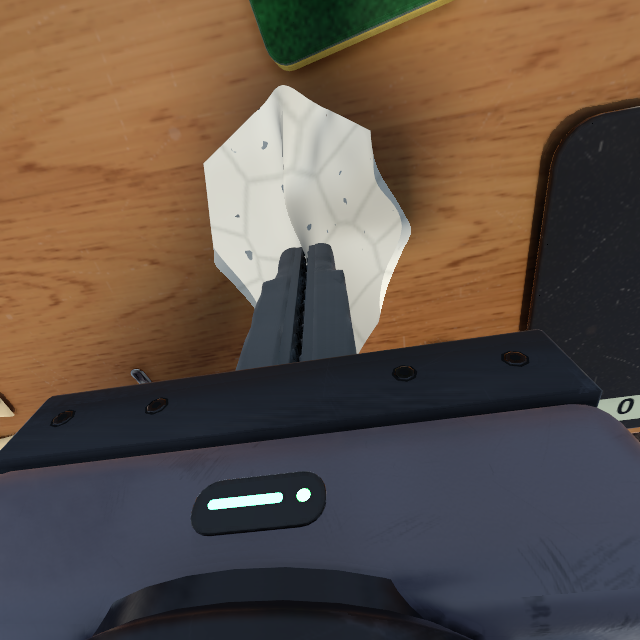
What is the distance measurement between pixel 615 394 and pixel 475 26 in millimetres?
247

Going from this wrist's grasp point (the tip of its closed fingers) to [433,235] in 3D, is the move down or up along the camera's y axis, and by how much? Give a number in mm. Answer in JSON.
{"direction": "up", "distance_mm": 23}

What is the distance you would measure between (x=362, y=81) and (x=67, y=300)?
0.217 metres

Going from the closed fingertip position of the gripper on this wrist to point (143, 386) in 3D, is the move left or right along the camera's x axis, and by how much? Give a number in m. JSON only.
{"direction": "left", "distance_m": 0.034}

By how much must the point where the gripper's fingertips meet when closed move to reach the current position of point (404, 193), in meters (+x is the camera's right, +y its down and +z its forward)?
(0.052, -0.043, 0.015)

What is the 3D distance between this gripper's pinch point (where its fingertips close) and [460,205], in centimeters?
9.4

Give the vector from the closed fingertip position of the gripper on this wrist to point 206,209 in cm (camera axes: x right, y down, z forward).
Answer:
(-5.9, -3.5, 1.8)

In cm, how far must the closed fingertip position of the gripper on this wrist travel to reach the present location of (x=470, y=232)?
10.0

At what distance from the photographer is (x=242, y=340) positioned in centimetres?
24.6

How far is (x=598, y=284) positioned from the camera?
20.8 centimetres

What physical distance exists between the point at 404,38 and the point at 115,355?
25.5cm

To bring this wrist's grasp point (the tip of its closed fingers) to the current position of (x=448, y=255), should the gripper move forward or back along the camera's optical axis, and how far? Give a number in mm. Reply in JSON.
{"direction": "forward", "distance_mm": 33}

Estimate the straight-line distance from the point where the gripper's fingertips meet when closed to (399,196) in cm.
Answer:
6.7

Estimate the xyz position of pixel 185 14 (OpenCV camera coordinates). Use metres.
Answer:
(-0.060, -0.136, 0.159)

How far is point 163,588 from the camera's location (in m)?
0.040

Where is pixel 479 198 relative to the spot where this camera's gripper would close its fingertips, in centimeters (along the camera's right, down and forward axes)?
(9.4, -4.1, 1.6)

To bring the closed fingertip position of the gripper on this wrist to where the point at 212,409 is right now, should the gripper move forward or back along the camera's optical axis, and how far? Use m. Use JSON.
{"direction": "back", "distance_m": 0.114}

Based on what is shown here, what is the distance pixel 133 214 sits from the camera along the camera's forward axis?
0.203 metres

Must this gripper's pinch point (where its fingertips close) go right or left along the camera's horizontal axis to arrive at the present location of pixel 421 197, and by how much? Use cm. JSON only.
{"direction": "right", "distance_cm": 6.2}

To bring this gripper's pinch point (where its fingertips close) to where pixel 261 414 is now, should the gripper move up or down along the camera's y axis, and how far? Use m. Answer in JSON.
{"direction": "down", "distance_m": 0.044}
